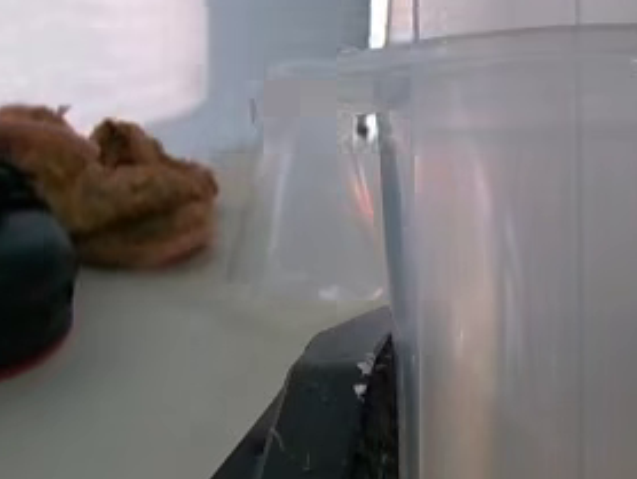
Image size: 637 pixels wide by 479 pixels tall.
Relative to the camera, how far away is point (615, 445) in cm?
7.8

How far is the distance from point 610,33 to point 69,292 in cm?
42.5

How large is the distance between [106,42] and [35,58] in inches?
2.89

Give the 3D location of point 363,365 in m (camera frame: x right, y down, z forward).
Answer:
(0.004, 0.012, 0.083)

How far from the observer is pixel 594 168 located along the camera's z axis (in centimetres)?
7.6

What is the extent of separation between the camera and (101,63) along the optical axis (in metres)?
0.93

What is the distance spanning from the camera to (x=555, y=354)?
79 millimetres

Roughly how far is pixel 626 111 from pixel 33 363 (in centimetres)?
41.5

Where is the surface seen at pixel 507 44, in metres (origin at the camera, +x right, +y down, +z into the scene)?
(0.016, -0.017, 0.076)

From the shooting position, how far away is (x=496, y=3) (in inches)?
3.29

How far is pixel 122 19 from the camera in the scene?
3.039 ft

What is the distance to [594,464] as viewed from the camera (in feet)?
0.26

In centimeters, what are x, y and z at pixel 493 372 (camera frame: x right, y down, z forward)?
(1.6, 1.2, 8.1)

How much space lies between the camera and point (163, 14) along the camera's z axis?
957 millimetres

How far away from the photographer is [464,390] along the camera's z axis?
83 mm

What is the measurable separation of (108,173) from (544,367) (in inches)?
20.35
